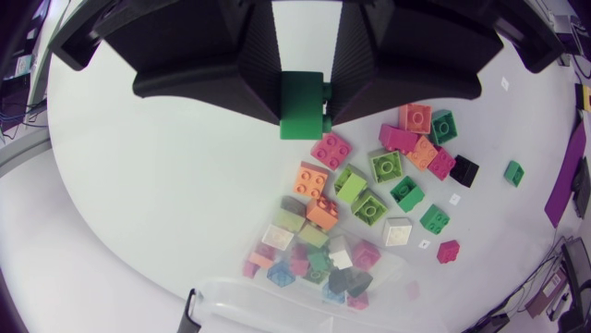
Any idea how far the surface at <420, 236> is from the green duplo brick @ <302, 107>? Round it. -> ~28 centimeters
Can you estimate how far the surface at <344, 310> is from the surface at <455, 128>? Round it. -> ~22 centimeters
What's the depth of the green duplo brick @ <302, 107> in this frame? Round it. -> ~9 centimeters
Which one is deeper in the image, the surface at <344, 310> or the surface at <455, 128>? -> the surface at <455, 128>
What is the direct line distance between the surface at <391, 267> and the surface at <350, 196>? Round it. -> ~12 centimeters
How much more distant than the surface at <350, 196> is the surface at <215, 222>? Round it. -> ~6 centimeters
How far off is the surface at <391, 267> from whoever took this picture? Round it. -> ~24 centimeters
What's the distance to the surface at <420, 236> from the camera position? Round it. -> ~27 centimeters
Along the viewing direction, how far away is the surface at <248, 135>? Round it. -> ~23 centimeters
